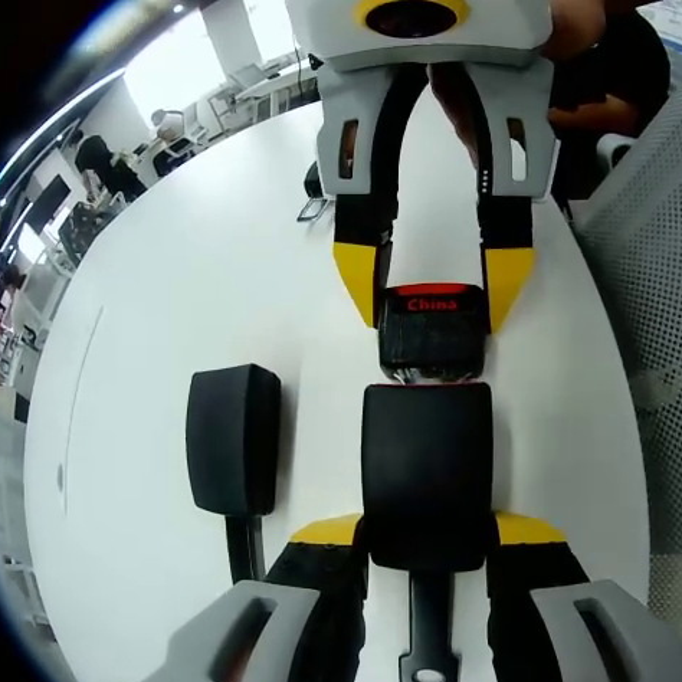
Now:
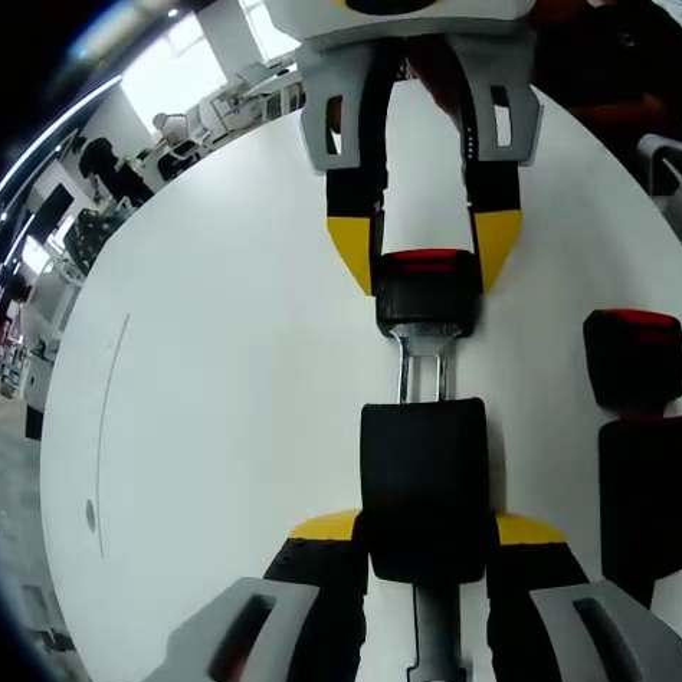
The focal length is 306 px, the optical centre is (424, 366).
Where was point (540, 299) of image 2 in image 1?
hidden
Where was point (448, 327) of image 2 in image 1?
moved
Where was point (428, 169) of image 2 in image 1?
hidden
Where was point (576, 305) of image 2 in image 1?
hidden
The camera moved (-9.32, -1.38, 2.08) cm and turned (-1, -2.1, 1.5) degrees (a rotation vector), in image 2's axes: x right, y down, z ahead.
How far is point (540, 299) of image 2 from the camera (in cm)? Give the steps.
Match in image 1: hidden, so can't triangulate
Depth by eye ~ 15.6 cm
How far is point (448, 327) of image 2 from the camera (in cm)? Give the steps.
Match in image 1: it moved, so can't triangulate
Depth by eye ~ 14.2 cm
